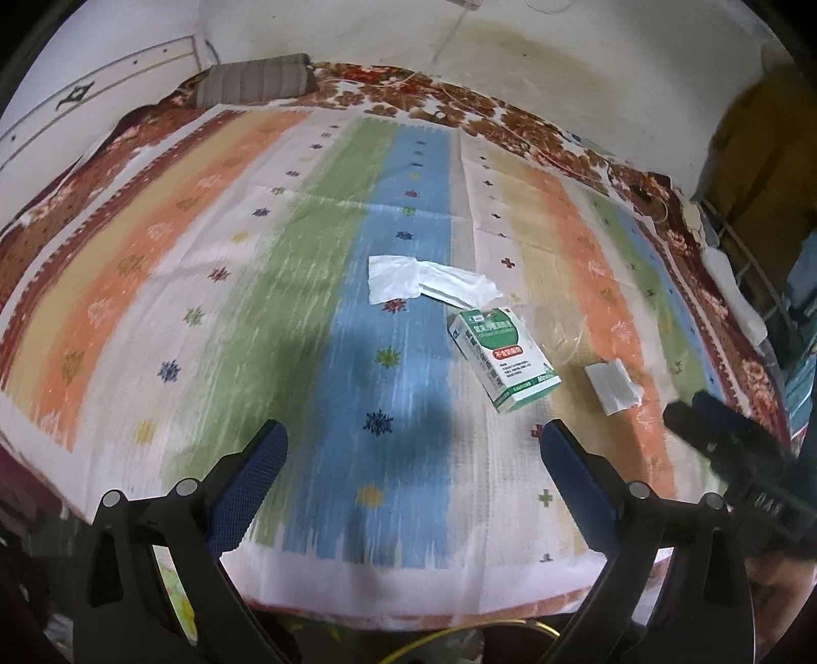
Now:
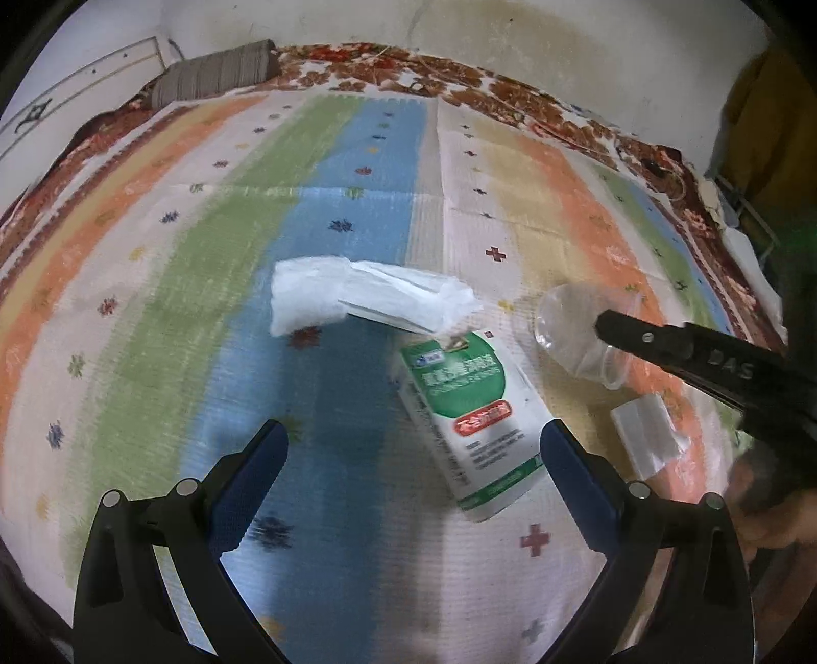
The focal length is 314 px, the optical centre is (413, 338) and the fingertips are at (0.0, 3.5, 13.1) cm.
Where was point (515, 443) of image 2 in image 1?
[525, 367]
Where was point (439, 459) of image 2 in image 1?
[483, 374]
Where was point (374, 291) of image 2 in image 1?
[436, 280]
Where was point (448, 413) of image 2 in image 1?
[489, 347]
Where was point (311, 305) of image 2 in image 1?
[398, 286]
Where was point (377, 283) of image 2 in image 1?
[437, 275]
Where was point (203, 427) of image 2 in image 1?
[331, 356]
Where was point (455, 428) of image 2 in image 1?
[493, 355]
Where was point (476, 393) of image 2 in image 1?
[503, 339]
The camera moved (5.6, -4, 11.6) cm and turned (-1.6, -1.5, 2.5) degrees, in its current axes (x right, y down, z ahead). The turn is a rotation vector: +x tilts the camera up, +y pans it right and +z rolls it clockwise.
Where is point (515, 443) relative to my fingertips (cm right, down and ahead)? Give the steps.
In image 1: (525, 367)
Lens distortion: small
With the camera's turn undone = (525, 367) rotated by (1.6, 1.5, -2.5) degrees = (535, 353)
Disparity in y = 353 - 443 = -90 px
Pixels from centre = 353 - 338 = 15 px
Depth = (focal length * move down - pixels from centre * move ahead) / disparity = (314 * (-4) - 15 * 11.6) / (-90) = (-1256 - 174) / (-90) = -1430 / (-90) = 15.9 cm
Right of the camera ~ 5.6 cm
Down from the camera ~ 5.8 cm
Offset = (right, down, depth) - fingertips = (5.6, 5.8, 15.9) - (0.0, 3.5, 13.1) = (5.6, 2.3, 2.8) cm
Between the fingers? no
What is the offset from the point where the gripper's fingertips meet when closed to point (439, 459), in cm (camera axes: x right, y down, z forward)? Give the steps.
In image 1: (483, 374)
Lens distortion: small
With the camera's turn undone = (483, 374) rotated by (1.6, 1.5, -2.5) degrees = (493, 362)
Disparity in y = 362 - 459 = -97 px
Pixels from centre = 362 - 338 = 24 px
Depth = (focal length * move down - pixels from centre * move ahead) / disparity = (314 * (-4) - 24 * 11.6) / (-97) = (-1256 - 278.4) / (-97) = -1534.4 / (-97) = 15.8 cm
Right of the camera ~ 1.4 cm
Down from the camera ~ 6.5 cm
Offset = (right, down, depth) - fingertips = (1.4, 6.5, 15.8) - (0.0, 3.5, 13.1) = (1.4, 3.0, 2.7) cm
Between the fingers? no
